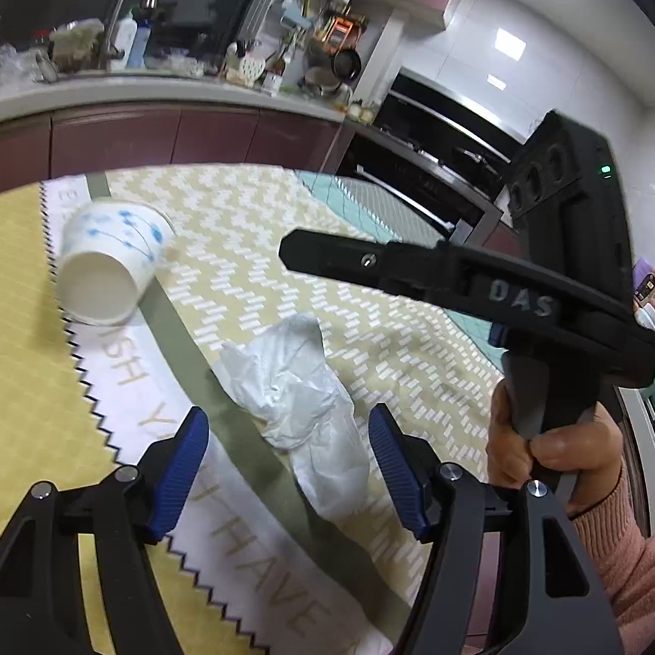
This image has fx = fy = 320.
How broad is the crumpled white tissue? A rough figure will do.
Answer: About 0.05 m across.
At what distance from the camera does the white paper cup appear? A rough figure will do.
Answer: It's roughly 0.15 m from the lens.
